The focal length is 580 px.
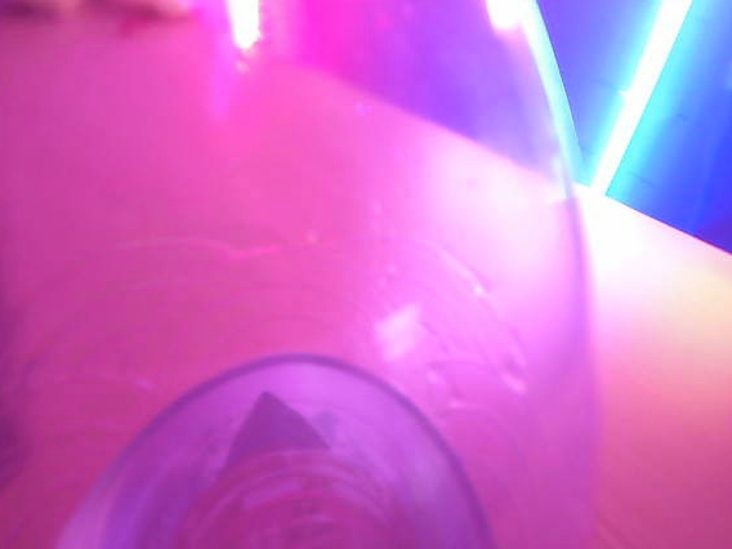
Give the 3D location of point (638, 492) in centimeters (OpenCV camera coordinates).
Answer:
(13.8, 11.0, 30.2)

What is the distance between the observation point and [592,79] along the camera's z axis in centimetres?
172.1

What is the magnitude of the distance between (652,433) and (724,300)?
18.6cm

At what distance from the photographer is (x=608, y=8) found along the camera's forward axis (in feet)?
5.34

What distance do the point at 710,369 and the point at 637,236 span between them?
6.63 inches

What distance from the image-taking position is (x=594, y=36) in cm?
167.5

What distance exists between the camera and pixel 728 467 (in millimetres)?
326

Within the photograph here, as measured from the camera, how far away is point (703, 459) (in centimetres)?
32.7

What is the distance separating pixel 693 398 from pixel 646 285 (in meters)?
0.12

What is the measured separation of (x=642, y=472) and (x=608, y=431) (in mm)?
27

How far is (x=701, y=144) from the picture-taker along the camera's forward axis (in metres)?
1.61

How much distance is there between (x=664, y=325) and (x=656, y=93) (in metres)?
1.45

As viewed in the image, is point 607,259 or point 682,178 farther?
point 682,178

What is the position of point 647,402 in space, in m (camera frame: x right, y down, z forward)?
(0.168, 0.077, 0.356)

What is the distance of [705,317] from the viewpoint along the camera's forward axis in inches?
17.33

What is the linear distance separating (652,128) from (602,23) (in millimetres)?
328

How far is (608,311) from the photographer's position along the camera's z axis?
42.7 centimetres

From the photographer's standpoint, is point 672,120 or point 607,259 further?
point 672,120

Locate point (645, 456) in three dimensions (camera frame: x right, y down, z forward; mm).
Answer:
(150, 98, 322)

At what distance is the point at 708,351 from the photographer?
408 mm
